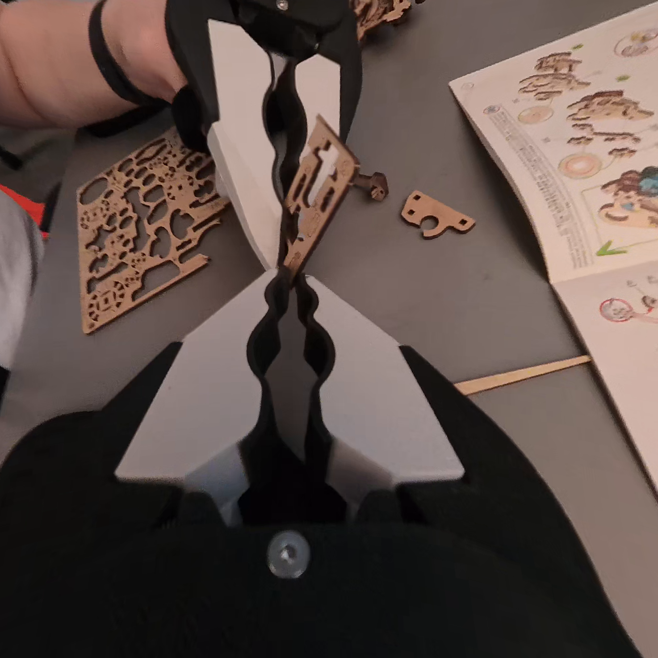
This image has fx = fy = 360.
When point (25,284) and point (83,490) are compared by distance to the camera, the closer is point (83,490).
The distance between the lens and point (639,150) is 6 inches.
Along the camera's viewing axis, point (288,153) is 6 inches out.
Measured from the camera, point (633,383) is 6 inches away.
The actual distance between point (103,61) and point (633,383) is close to 13 inches.
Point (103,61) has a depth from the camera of 8 inches.
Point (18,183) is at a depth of 72 inches.
